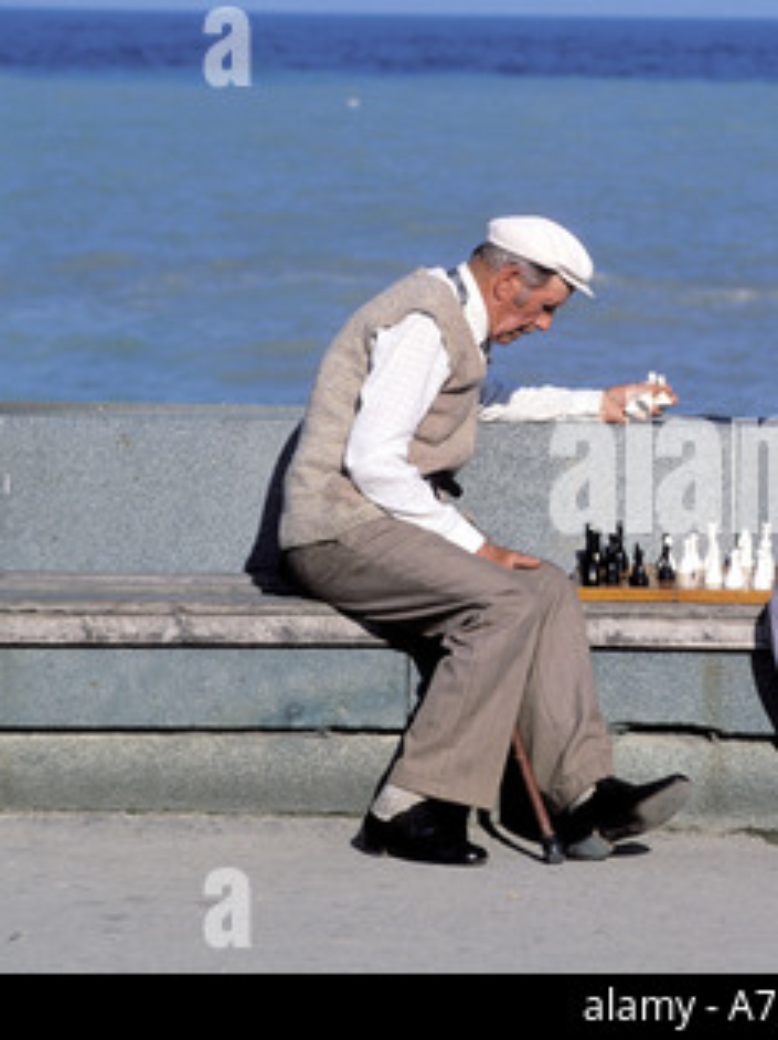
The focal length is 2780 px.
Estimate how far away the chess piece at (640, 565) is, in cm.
648.0
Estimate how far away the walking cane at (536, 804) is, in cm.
602.3
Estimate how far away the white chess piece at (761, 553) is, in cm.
648.0
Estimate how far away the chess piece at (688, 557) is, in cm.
648.8
